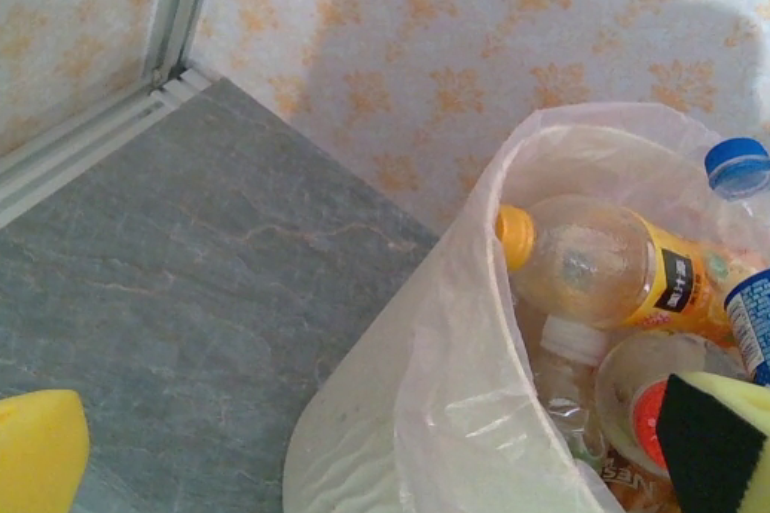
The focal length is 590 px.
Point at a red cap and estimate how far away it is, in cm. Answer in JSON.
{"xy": [645, 411], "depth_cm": 19.7}
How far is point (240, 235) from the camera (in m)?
0.55
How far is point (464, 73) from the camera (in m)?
0.54
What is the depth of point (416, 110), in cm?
58.5
